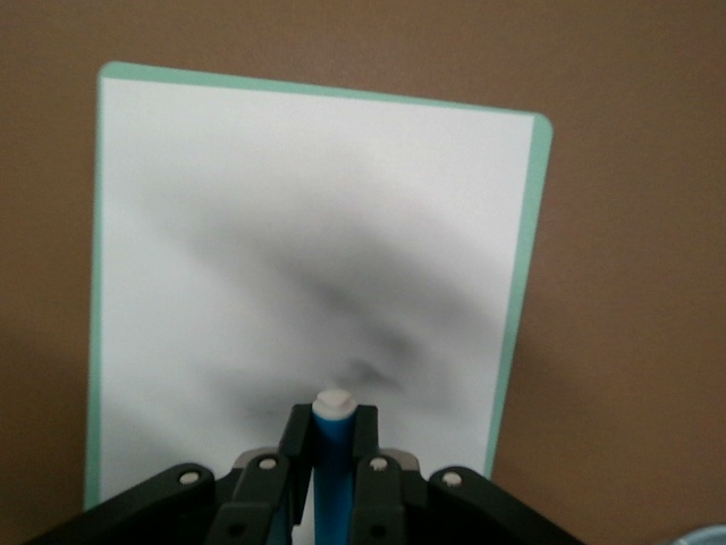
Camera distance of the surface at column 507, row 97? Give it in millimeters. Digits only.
210
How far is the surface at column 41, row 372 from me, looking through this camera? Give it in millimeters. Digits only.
238
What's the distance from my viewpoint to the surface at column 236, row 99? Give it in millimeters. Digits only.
213
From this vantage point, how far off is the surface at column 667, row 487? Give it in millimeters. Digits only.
236
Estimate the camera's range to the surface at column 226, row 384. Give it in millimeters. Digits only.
233
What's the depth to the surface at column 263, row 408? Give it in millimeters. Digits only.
234
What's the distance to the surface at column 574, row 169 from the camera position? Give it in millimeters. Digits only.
214
